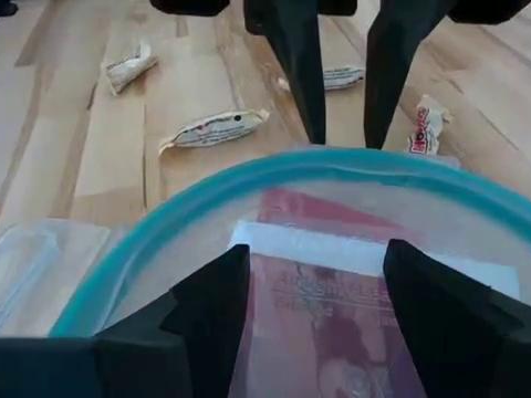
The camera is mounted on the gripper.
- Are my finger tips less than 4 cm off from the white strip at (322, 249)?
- Yes
